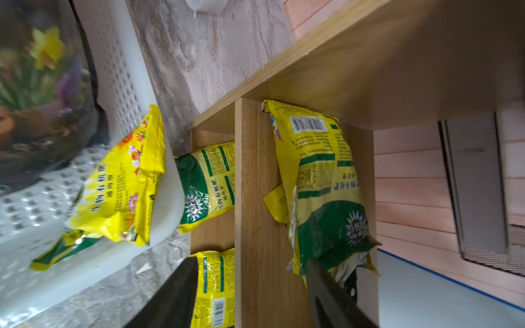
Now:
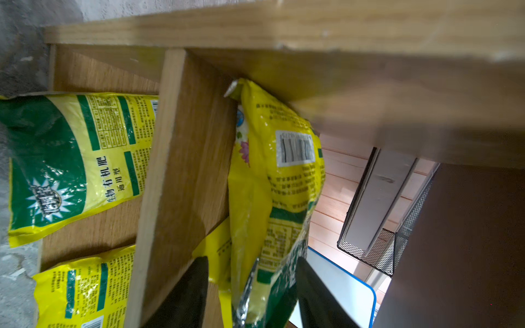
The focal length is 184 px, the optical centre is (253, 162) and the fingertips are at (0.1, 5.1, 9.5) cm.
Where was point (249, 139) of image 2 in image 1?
[278, 127]
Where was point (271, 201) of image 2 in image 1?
[299, 155]
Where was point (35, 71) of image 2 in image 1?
[184, 145]
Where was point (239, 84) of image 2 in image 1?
[265, 103]
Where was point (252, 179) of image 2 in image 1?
[287, 149]
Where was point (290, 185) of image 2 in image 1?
[304, 141]
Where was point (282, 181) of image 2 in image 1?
[299, 140]
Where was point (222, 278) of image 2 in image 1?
[285, 218]
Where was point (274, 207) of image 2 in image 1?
[301, 159]
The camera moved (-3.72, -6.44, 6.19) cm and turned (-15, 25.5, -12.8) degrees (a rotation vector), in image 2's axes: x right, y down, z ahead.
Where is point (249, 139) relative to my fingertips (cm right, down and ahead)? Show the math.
Same point in image 1: (278, 127)
Lens distortion: small
With the camera's turn undone = (278, 127) rotated by (15, -25.5, 12.8) degrees = (207, 68)
Shift in y = 68 - 139 = -71 px
Pixels from centre = 68 - 162 = -94 px
Depth = (focal length * move down - pixels from centre * move ahead) / shift = (184 * (-6.44) - (-94) * 6.19) / (-71) = (-1184.96 - (-581.86)) / (-71) = -603.1 / (-71) = 8.5 cm
Right of the camera = (x - centre x) * depth / focal length = (249 - 253) * 8.5 / 184 = -0.2 cm
Down from the camera = (y - centre y) * depth / focal length = (139 - 162) * 8.5 / 184 = -1.1 cm
Offset = (right, down, depth) - fingertips = (-0.2, -1.1, 8.5) - (0.1, 5.1, 9.5) = (-0.3, -6.2, -1.0) cm
Between the fingers? no
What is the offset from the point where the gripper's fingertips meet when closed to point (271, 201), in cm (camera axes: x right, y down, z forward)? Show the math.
Same point in image 1: (299, 155)
Lens distortion: small
With the camera's turn undone = (299, 155) rotated by (15, -25.5, 12.8) degrees = (222, 107)
Shift in y = 107 - 201 = -94 px
Pixels from centre = 107 - 162 = -55 px
Depth = (focal length * move down - pixels from centre * move ahead) / shift = (184 * (-6.44) - (-55) * 6.19) / (-94) = (-1184.96 - (-340.45)) / (-94) = -844.51 / (-94) = 9.0 cm
Right of the camera = (x - centre x) * depth / focal length = (271 - 253) * 9.0 / 184 = 0.9 cm
Down from the camera = (y - centre y) * depth / focal length = (201 - 162) * 9.0 / 184 = 1.9 cm
Offset = (right, down, depth) - fingertips = (0.9, 1.9, 9.0) - (0.1, 5.1, 9.5) = (0.8, -3.2, -0.5) cm
Between the fingers? no
